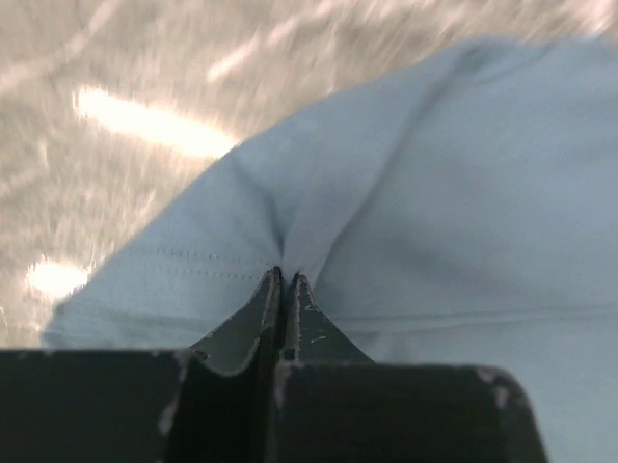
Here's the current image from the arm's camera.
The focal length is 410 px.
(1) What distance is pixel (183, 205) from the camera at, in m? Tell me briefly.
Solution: Pixel (183, 205) has a depth from the camera of 0.163 m.
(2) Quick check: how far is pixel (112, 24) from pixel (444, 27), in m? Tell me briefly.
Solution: The Euclidean distance from pixel (112, 24) to pixel (444, 27) measures 0.135 m.
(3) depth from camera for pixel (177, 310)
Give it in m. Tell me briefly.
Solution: Relative to the camera, pixel (177, 310) sits at a depth of 0.163 m.
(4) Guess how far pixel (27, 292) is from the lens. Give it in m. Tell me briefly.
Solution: Looking through the camera, pixel (27, 292) is about 0.158 m away.
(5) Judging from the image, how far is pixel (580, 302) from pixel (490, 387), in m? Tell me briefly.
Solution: distance from pixel (580, 302) to pixel (490, 387) is roughly 0.203 m
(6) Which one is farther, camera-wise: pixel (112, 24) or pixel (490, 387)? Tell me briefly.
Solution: Between pixel (112, 24) and pixel (490, 387), the greater distance from the camera belongs to pixel (112, 24).
